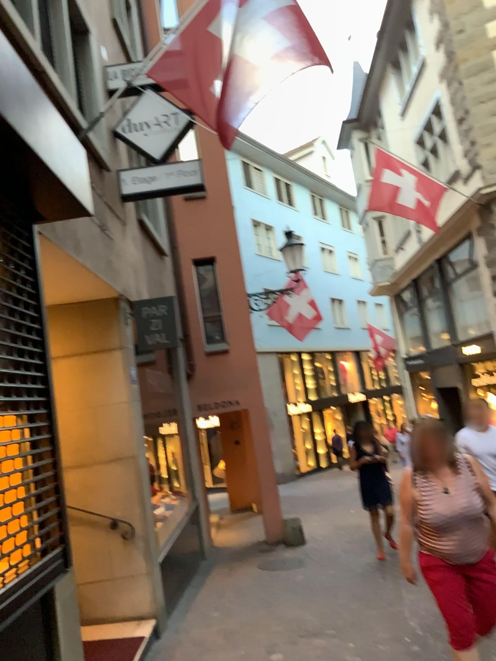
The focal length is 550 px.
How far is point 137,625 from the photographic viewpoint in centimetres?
428

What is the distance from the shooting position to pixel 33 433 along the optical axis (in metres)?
2.81

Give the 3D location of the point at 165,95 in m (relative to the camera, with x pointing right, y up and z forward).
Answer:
(-0.66, 1.83, 4.46)

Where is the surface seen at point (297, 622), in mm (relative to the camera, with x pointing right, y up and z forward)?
(416, -2474, 4582)

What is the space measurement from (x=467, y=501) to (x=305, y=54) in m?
3.08

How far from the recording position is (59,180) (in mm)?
2775

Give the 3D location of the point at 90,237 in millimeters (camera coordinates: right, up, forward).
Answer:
(-1226, 673, 4340)

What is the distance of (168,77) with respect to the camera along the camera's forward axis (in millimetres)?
4426

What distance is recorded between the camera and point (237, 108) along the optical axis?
382cm

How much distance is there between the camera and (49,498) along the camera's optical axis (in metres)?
2.77

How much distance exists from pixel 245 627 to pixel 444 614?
7.18ft

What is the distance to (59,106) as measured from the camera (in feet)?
9.84

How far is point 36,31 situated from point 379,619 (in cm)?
499

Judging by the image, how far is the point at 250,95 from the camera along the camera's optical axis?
3762 mm

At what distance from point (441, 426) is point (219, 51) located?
3230 millimetres

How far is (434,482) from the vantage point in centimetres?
309
